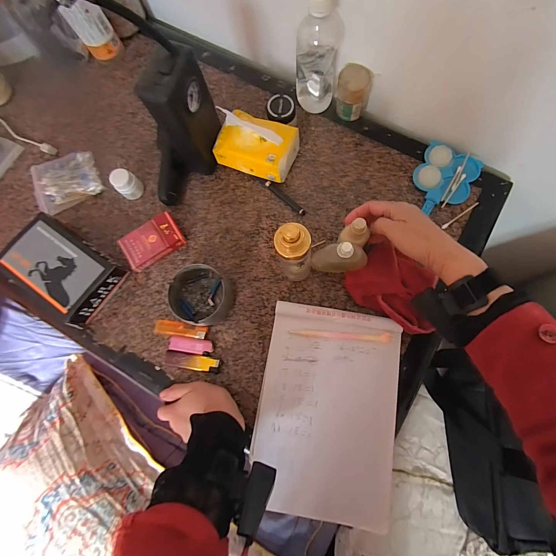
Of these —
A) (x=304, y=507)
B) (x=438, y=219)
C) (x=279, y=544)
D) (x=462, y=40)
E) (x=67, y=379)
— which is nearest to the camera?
(x=462, y=40)

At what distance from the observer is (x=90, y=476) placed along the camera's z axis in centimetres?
63.3

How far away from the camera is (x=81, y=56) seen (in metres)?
0.581

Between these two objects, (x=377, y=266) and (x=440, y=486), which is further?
(x=440, y=486)

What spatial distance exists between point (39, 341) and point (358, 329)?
0.838 meters

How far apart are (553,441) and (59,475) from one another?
2.616 feet

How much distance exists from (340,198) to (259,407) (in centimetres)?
34.7

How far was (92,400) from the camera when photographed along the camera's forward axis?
28.58 inches

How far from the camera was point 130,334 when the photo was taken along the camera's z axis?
1.603 ft

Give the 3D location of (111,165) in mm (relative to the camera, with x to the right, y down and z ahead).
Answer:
(-291, -199, 552)

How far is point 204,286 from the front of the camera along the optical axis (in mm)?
490

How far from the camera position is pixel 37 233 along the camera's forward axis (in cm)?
47.9

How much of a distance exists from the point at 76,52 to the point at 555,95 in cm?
78.2

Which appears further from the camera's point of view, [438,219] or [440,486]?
[440,486]

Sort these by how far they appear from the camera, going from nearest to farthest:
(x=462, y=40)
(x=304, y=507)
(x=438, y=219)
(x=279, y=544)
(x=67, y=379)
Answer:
1. (x=462, y=40)
2. (x=304, y=507)
3. (x=438, y=219)
4. (x=279, y=544)
5. (x=67, y=379)

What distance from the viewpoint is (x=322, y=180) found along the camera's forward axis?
20.00 inches

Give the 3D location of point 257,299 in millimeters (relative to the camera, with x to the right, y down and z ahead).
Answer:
(-30, 33, 481)

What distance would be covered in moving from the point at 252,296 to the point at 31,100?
0.572 metres

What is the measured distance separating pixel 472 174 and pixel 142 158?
558mm

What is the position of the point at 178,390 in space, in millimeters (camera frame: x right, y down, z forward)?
(-139, 158, 450)

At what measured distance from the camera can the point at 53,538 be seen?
59.6 centimetres

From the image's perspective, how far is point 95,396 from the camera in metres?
0.730

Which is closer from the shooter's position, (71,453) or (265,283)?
(265,283)
